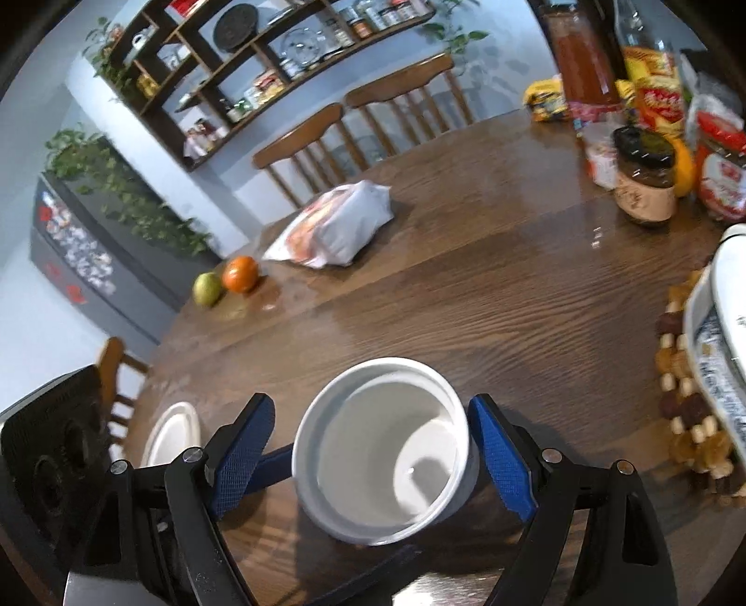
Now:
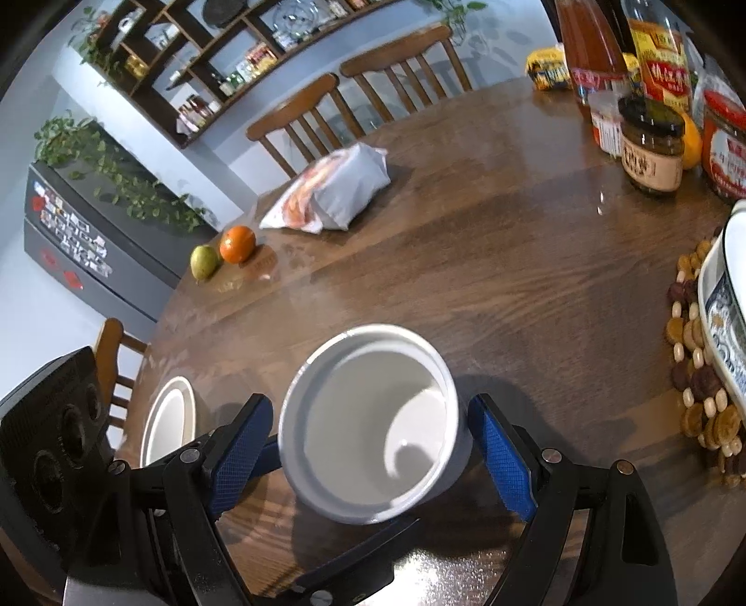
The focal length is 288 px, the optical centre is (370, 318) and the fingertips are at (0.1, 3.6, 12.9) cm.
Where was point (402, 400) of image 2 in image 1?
[411, 430]
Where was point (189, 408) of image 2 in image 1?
[191, 433]
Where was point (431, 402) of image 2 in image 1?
[440, 431]
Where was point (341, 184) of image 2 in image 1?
[344, 222]
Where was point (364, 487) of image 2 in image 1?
[375, 511]
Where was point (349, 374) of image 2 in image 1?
[361, 405]
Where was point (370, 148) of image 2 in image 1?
[372, 185]
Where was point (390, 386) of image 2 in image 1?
[399, 417]
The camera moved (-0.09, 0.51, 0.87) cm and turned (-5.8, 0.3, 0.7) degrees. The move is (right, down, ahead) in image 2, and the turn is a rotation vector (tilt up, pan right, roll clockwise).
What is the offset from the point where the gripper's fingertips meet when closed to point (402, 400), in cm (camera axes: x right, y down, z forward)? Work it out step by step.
In image 1: (411, 430)
Lens distortion: small
With the camera's turn undone = (411, 430) rotated by (5.8, -0.3, -0.7) degrees = (409, 397)
Shift in x = 409 - 402 = 7 px, too small to triangulate
Depth by eye ~ 14.2 cm
Right of the camera = (x - centre x) * depth / focal length = (402 - 370) * 14.2 / 288 = 1.6 cm
Down from the camera = (y - centre y) * depth / focal length = (400 - 318) * 14.2 / 288 = 4.0 cm
Offset = (right, down, depth) - fingertips = (1.6, 4.0, 14.2) - (0.1, 3.6, 12.9) = (1.5, 0.4, 1.3) cm
Between the fingers? maybe
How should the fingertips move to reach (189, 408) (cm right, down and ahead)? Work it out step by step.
In image 1: (191, 433)
Lens distortion: too large to triangulate
Depth by eye ~ 19.0 cm
Right of the camera ~ -14.5 cm
Down from the camera ~ 7.2 cm
Offset = (right, down, depth) - fingertips = (-14.5, 7.2, 19.0) - (0.1, 3.6, 12.9) = (-14.6, 3.6, 6.1) cm
Between the fingers? no
